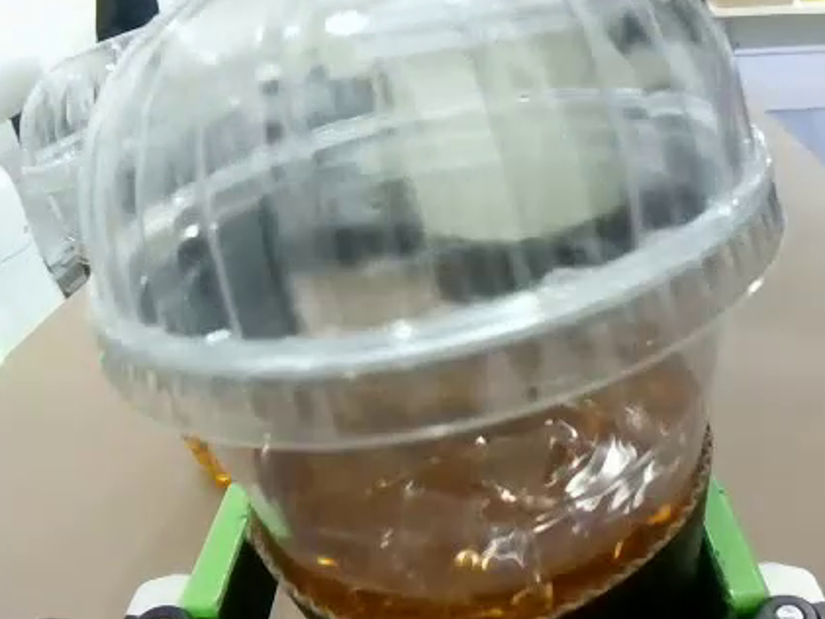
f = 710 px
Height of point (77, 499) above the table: 0 millimeters
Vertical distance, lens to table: 172 millimeters
